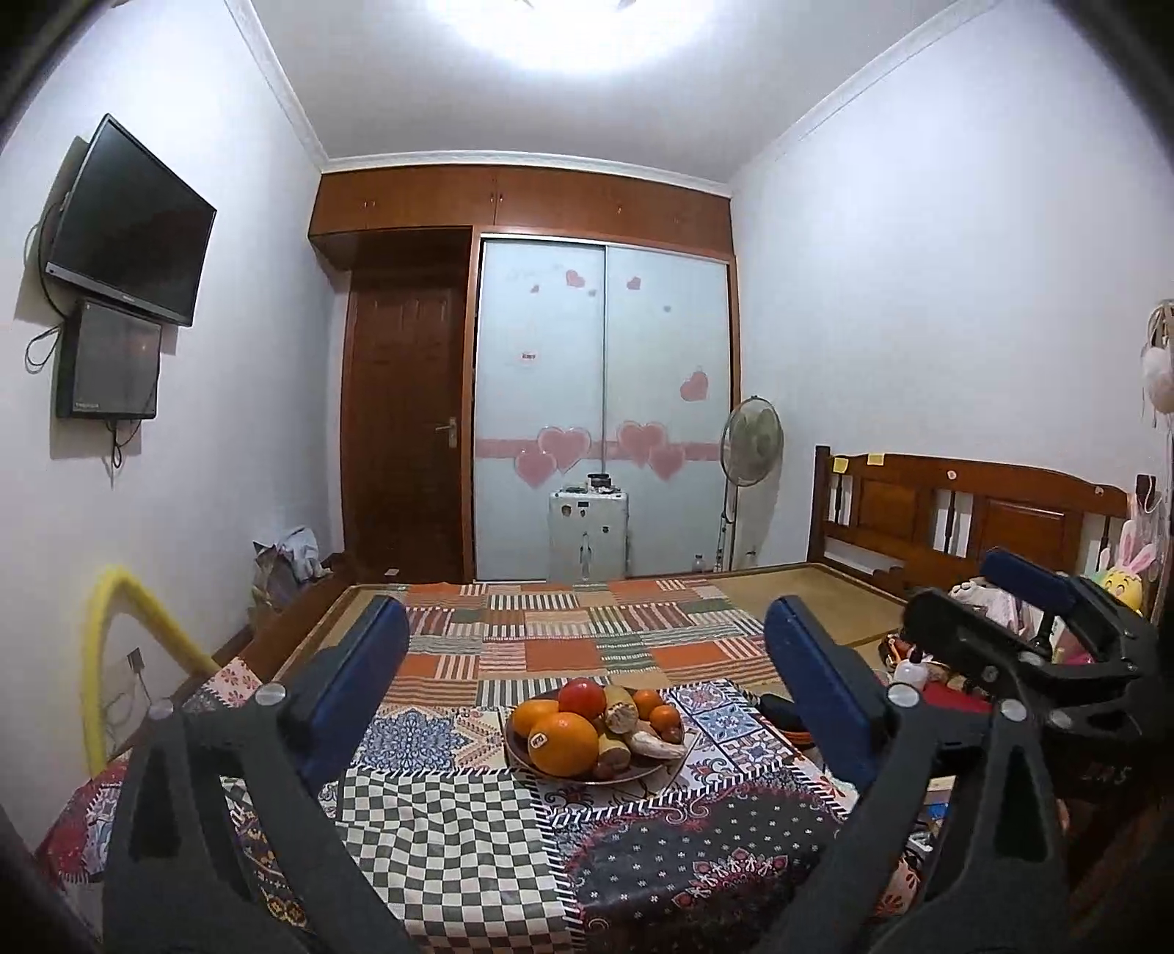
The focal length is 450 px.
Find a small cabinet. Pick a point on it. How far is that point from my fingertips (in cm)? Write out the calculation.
Where the fingertips would meet: at (587, 591), depth ≈ 13.1 cm
Small cabinet: at (588, 533), depth ≈ 203.7 cm
Forward = object depth − fingertip depth = 203.7 − 13.1 = 190.6 cm
Right of the fingertips ≈ 0.1 cm
Down from the fingertips ≈ 23.6 cm
Distance = √(forward² + right² + down²) = √(190.6² + 0.1² + 23.6²) = 192.1 cm
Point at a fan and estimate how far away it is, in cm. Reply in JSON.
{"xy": [749, 439], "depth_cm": 199.7}
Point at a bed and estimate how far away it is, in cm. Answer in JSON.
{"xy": [587, 624], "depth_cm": 122.4}
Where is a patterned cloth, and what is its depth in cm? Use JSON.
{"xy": [439, 829], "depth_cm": 28.8}
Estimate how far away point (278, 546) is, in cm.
163.1
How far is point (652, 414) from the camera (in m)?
2.447
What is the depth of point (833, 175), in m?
1.478
